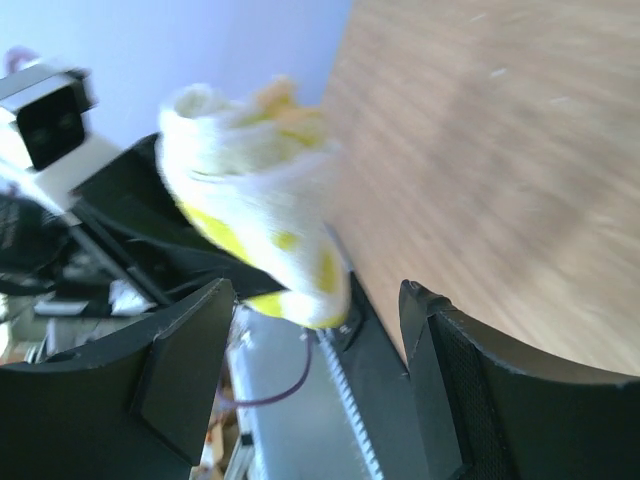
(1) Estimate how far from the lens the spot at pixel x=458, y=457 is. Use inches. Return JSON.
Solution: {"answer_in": 3.4}
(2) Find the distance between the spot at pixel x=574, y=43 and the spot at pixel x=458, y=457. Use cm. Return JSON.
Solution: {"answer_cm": 28.6}
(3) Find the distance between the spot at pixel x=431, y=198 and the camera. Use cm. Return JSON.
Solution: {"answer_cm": 37.8}
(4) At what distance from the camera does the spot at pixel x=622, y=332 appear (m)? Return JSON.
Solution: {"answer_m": 0.222}
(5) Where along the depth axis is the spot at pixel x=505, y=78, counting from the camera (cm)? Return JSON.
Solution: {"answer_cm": 30.8}
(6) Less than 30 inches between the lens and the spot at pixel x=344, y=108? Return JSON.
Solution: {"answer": true}
